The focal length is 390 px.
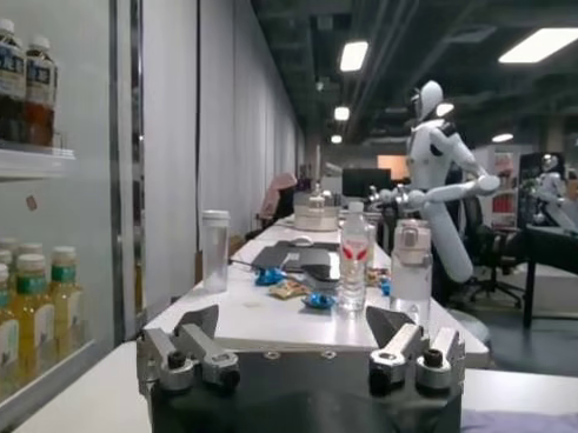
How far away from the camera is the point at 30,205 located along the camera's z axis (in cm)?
76.3

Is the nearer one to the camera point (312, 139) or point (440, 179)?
point (440, 179)

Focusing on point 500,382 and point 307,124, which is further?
point 307,124

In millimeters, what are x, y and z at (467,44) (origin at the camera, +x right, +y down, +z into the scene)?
(2607, -2516, 5819)

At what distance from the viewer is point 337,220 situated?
231.9cm

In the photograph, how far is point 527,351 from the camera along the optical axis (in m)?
2.547

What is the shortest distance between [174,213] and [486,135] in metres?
6.335

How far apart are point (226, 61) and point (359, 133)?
3.484m

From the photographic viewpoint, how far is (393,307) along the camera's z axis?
2.249ft

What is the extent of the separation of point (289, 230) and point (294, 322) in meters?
1.514

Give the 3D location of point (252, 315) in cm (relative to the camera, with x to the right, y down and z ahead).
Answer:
(-7.4, 19.9, 77.2)

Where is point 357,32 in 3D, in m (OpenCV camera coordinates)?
(0.960, -2.607, 5.580)

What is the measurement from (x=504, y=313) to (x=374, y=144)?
411.8cm

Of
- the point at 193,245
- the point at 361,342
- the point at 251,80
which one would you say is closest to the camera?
the point at 361,342

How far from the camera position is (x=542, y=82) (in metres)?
6.791

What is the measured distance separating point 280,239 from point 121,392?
1.399m

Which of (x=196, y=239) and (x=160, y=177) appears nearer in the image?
(x=160, y=177)

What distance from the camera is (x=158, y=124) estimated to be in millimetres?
2428

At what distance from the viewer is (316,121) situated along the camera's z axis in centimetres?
705.5

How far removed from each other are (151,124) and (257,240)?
1106 mm

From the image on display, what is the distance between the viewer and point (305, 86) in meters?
7.070

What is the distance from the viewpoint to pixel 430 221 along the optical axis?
2.172 meters

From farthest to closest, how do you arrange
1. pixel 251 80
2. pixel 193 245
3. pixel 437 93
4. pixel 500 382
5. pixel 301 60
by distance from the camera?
pixel 301 60, pixel 251 80, pixel 193 245, pixel 437 93, pixel 500 382
